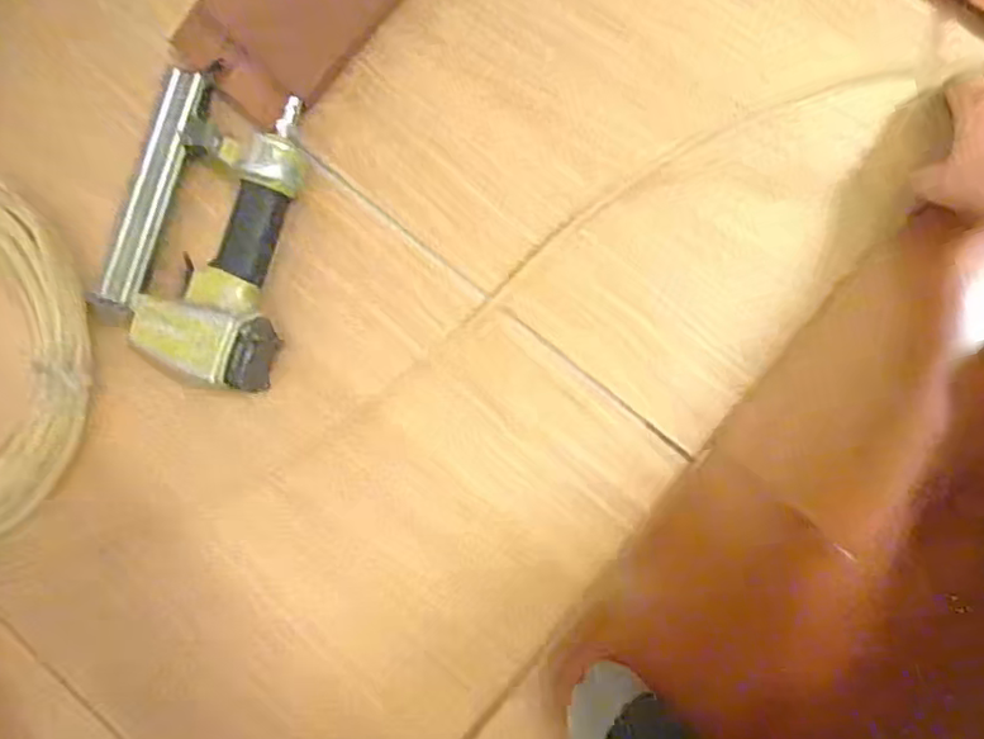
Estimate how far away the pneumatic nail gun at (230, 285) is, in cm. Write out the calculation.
Edge pixels: (294, 96), (195, 382)
Physical span ≈ 24.3 cm
Span in the image = √((294 - 195)² + (382 - 96)²) = 303 px
Focal length ≈ 740 px
Depth = focal length · physical span / span in the image = 740 · 24.3 / 303 = 59.3 cm
